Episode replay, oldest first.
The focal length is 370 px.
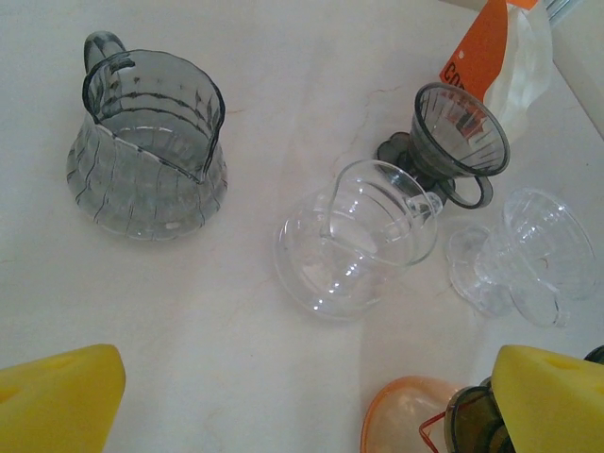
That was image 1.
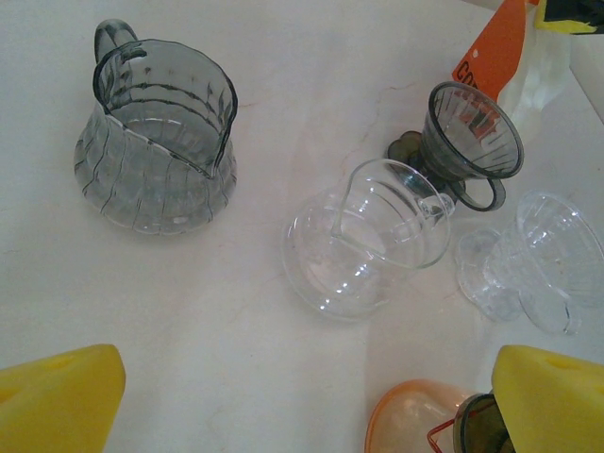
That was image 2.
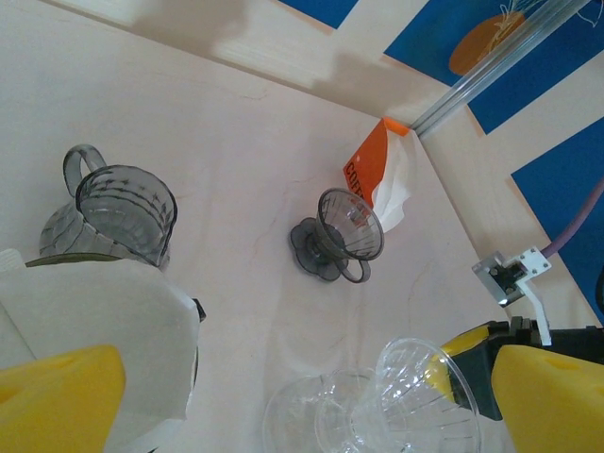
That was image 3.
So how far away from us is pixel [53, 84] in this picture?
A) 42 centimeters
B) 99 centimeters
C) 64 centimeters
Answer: A
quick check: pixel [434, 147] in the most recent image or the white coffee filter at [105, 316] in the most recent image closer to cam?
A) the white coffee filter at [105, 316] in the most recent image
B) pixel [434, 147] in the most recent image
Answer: A
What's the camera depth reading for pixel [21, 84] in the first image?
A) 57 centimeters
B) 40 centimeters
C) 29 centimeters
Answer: C
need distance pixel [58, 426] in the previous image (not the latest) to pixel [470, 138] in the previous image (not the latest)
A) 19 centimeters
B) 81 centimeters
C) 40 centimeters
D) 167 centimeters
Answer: C
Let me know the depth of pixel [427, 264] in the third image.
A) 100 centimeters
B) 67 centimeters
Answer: B
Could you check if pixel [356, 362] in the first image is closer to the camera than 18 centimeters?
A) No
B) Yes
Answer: A
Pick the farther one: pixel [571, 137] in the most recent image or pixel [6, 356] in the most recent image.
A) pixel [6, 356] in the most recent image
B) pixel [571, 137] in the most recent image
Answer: B
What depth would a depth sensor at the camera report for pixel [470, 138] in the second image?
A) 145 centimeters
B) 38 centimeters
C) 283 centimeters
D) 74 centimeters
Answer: B
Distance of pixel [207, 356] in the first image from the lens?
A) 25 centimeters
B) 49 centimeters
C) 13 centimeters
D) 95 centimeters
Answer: A
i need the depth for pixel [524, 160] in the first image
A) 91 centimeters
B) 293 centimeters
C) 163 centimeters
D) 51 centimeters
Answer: D
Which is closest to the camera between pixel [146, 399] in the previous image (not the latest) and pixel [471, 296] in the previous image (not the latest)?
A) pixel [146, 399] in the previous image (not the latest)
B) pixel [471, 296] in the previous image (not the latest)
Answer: A
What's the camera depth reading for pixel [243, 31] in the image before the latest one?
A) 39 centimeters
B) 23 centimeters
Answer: A
